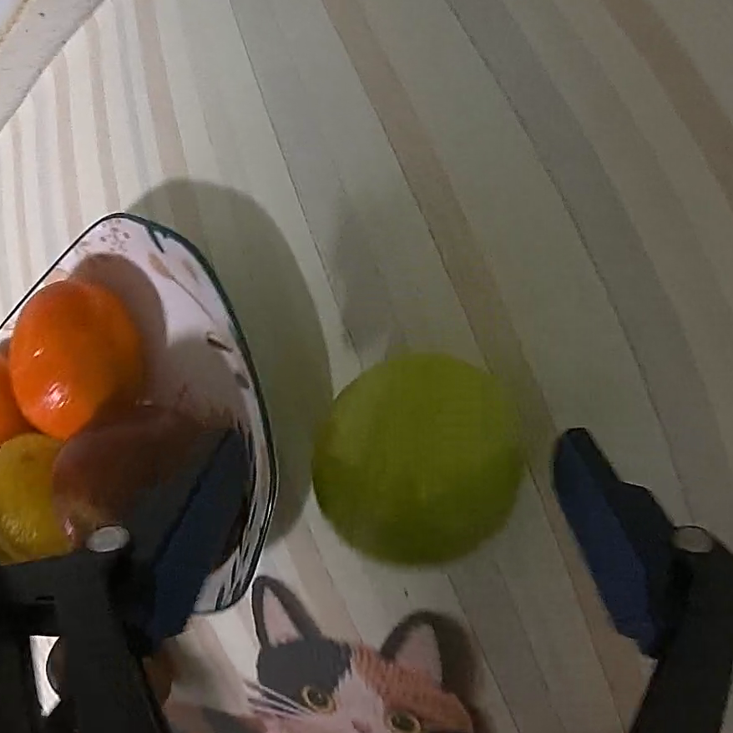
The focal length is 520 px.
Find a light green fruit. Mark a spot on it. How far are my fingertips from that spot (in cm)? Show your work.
Where the fingertips would meet: pixel (402, 443), depth ~ 12.9 cm
Light green fruit: pixel (417, 454), depth ~ 10.3 cm
Ahead = object depth - fingertip depth = 10.3 - 12.9 = -2.6 cm
Right of the fingertips ~ 0.3 cm
Down from the fingertips ~ -0.5 cm
Straight-line distance = sqrt(ahead**2 + right**2 + down**2) = sqrt((-2.6)**2 + 0.3**2 + (-0.5)**2) = 2.7 cm
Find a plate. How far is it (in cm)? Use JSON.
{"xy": [194, 349], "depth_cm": 18.3}
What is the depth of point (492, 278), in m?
0.150
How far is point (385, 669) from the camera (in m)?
0.160
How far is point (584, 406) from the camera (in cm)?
13.9
